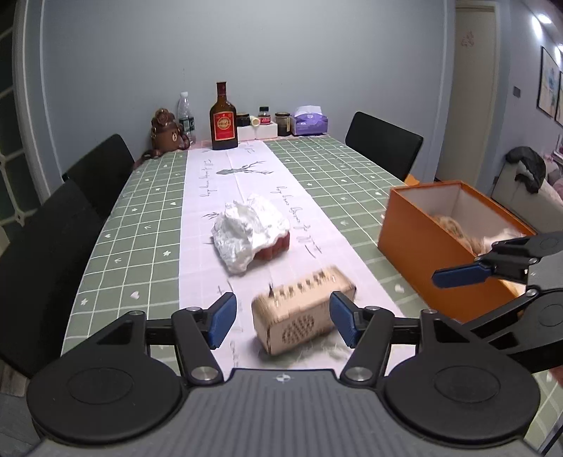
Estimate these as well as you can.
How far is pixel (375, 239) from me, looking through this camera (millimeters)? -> 477
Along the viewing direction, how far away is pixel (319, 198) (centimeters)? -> 60.5
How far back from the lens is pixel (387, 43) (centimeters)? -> 97.3
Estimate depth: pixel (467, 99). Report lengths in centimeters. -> 186.6
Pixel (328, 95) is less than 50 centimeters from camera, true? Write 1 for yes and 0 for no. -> 0
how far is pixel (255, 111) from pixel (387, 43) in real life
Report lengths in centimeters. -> 77.4
